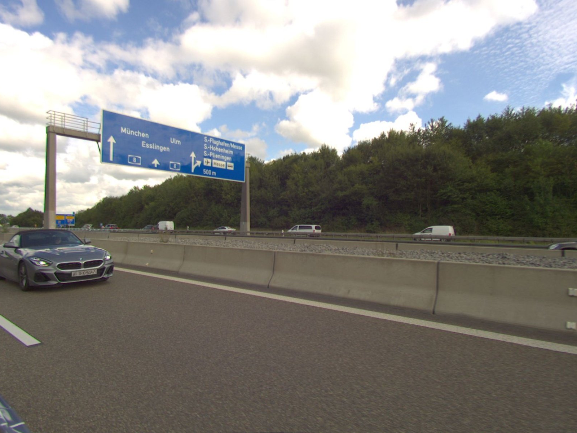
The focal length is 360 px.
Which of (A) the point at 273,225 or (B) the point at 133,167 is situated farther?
(A) the point at 273,225

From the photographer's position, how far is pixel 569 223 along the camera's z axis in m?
38.9

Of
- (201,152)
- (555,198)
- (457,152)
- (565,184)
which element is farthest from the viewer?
(457,152)

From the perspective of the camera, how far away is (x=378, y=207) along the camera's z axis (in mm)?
53227

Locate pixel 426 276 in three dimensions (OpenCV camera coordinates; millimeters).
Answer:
(2227, 949, 5937)

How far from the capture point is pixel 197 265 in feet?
32.0

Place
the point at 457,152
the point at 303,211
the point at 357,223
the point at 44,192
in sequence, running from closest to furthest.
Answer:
the point at 44,192
the point at 457,152
the point at 357,223
the point at 303,211

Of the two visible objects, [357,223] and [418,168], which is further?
[357,223]

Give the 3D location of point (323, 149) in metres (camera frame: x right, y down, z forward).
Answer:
(7.14, -13.34, 74.21)

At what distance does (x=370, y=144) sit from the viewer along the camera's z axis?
221 ft

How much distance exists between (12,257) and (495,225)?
46238 mm

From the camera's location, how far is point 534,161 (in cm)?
4188

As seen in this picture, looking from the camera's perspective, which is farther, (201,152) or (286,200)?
(286,200)

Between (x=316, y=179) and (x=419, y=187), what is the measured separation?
20.7m

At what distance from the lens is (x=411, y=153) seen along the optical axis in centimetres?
5069

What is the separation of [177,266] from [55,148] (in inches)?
791

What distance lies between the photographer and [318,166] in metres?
68.7

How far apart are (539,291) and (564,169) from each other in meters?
46.4

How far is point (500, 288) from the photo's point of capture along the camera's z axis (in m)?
5.29

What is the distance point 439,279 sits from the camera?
5.86 meters

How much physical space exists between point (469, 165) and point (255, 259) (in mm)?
45264

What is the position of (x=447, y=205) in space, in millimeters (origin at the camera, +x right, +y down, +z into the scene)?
(22565, -1496, 52290)

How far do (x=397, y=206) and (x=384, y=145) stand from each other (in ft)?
55.7
